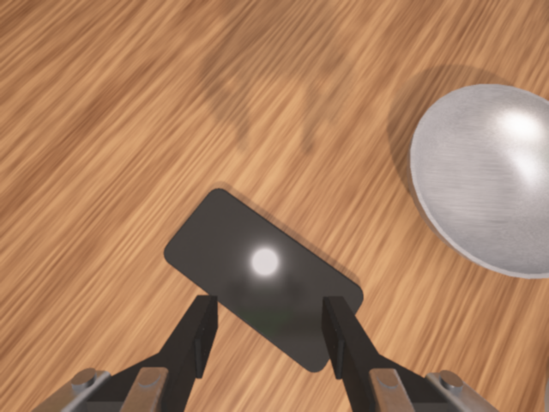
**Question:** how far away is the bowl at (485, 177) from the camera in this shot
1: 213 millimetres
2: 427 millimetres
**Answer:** 1: 213 millimetres

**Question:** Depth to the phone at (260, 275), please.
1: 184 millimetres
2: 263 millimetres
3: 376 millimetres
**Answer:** 1: 184 millimetres

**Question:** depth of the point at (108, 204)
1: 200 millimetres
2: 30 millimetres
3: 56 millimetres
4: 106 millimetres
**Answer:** 1: 200 millimetres

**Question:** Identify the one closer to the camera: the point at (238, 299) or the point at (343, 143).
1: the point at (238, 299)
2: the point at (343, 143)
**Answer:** 1: the point at (238, 299)

